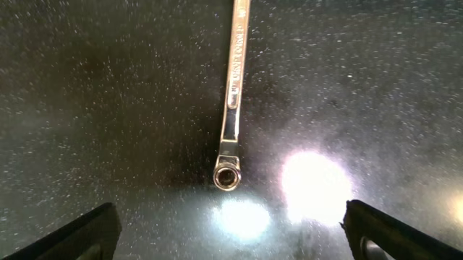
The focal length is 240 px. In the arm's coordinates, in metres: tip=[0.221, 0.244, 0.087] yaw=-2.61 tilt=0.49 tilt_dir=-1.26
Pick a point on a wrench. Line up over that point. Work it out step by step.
Wrench: at (235, 94)
Going straight down, the gripper lands at: (222, 182)
Error right in the image ≈ 0.009 m
Error up in the image ≈ 0.063 m
Image right, in the arm's axes = (cos(yaw), sin(yaw)) = (cos(-2.61), sin(-2.61)) = (-0.862, -0.507)
Image up, in the arm's axes = (-sin(yaw), cos(yaw)) = (0.507, -0.862)
Move = error right · image right + error up · image up = 0.009 · (-0.862, -0.507) + 0.063 · (0.507, -0.862) = (0.024, -0.059) m
Goal = tip + move = (0.221, 0.244) + (0.024, -0.059) = (0.245, 0.185) m
Length of the move = √(0.024² + (-0.059)²) = 0.064 m
Lined up before the move (within 0.02 m)? 0.064 ≥ 0.02, so no
